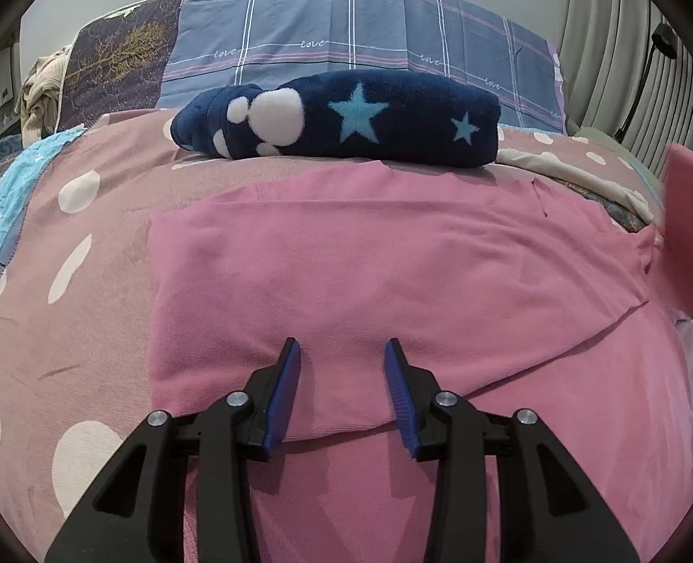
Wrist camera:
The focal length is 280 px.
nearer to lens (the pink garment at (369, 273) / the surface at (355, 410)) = The surface at (355, 410)
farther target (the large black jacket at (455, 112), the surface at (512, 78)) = Not visible
